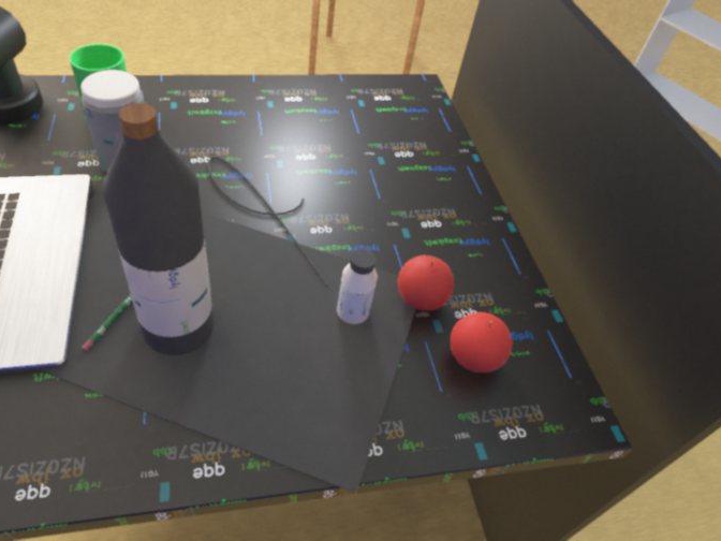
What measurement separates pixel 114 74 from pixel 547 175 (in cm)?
67.3

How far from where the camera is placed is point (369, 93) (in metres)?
1.114

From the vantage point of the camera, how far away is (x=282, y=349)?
70.5 cm

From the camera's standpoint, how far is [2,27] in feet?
2.797

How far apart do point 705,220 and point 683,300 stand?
0.094 metres

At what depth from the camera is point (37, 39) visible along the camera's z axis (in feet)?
7.531

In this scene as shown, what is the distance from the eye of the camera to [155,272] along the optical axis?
22.17 inches

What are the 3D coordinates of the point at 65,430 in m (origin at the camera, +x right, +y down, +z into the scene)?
(-0.319, 0.174, 0.603)

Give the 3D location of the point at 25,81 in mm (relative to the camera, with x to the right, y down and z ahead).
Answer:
(-572, -323, 947)

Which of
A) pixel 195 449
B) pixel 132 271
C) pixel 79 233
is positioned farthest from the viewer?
pixel 79 233

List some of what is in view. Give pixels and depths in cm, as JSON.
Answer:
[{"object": "bottle", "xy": [357, 287], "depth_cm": 69.0}, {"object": "pen", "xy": [106, 324], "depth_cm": 68.6}]

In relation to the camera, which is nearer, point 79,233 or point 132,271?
point 132,271

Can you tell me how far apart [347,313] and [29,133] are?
62.4cm

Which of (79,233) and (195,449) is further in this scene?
(79,233)

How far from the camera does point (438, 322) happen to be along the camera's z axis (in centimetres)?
76.8

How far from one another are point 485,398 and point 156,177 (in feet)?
1.498

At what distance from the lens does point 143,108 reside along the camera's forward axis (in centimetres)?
47.9

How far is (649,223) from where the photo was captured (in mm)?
707
